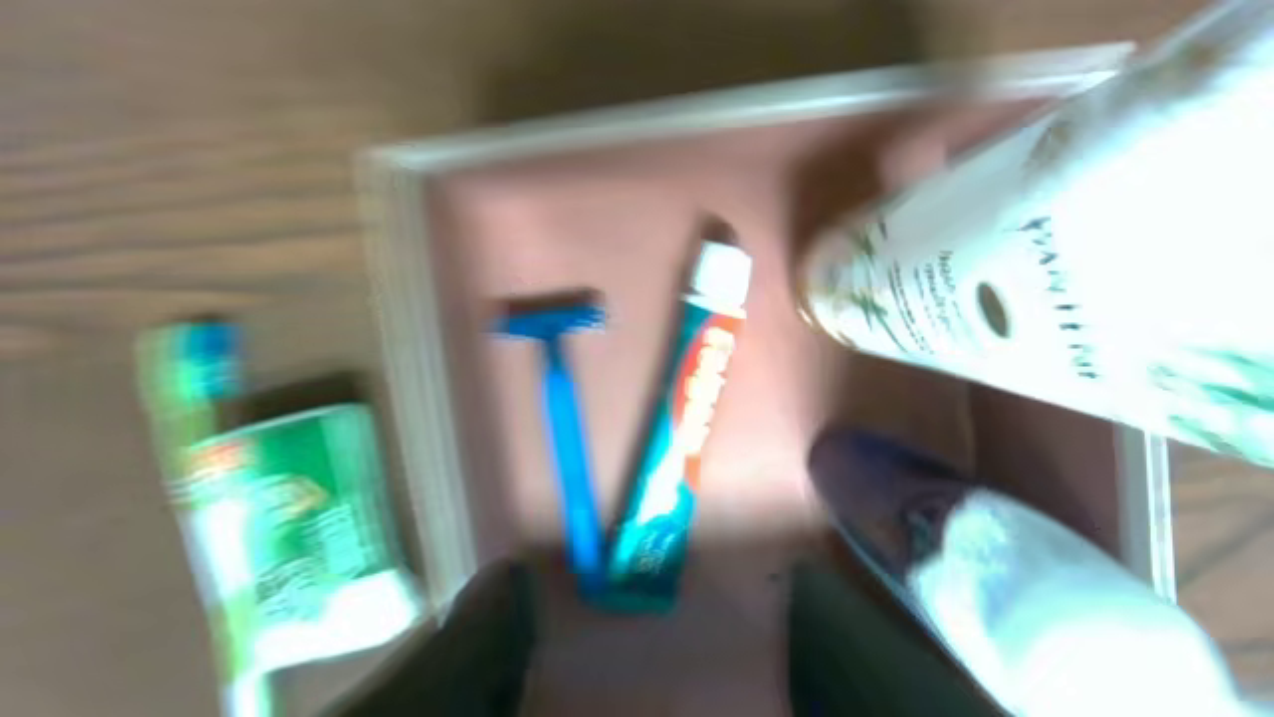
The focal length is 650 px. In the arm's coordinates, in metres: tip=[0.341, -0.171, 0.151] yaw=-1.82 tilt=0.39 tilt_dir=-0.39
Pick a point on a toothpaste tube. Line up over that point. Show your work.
Toothpaste tube: pixel (647, 558)
Where the gripper would land: (615, 417)
Offset right in the picture ≈ 0.013 m
Offset up in the picture ≈ -0.056 m
Picture right, in the arm's axes = (cos(yaw), sin(yaw)) = (cos(-1.82), sin(-1.82)) = (-0.247, -0.969)
Picture up, in the arm's axes = (-sin(yaw), cos(yaw)) = (0.969, -0.247)
Move = offset right · picture right + offset up · picture up = 0.013 · (-0.247, -0.969) + (-0.056) · (0.969, -0.247) = (-0.057, 0.001) m
New position = tip + move = (0.341, -0.171) + (-0.057, 0.001) = (0.284, -0.170) m
Length of the move = √((-0.057)² + 0.001²) = 0.057 m
Lined up to begin with (within 0.02 m)? 0.057 ≥ 0.02, so no
